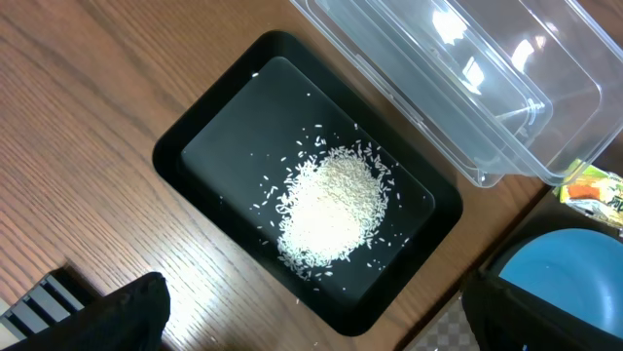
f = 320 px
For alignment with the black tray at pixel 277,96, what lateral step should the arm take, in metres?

Left: 0.040 m.

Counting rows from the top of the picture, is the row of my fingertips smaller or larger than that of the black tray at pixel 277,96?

Larger.

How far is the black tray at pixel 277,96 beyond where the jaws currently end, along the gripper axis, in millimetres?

281 mm.

